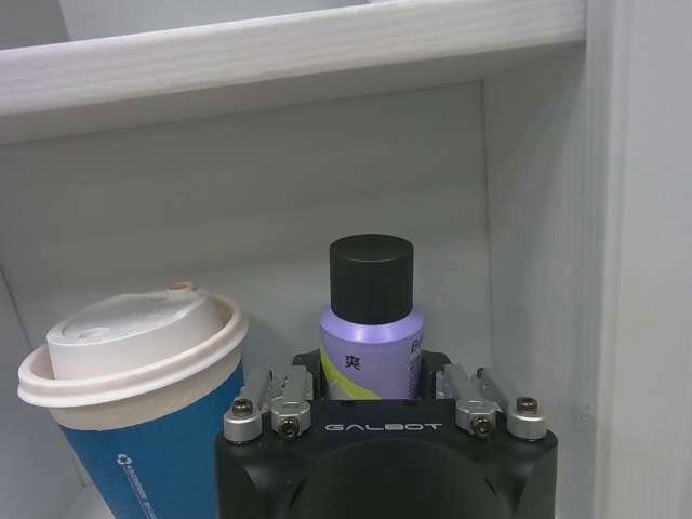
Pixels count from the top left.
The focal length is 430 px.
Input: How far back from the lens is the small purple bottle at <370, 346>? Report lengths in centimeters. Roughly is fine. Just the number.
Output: 17
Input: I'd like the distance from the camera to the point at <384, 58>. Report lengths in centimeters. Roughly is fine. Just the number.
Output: 13
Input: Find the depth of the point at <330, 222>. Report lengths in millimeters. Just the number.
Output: 233
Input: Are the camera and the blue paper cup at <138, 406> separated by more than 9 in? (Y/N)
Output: N
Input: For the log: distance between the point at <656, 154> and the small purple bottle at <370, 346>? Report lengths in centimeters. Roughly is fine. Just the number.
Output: 11
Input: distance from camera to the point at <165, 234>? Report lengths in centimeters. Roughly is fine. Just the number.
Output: 23
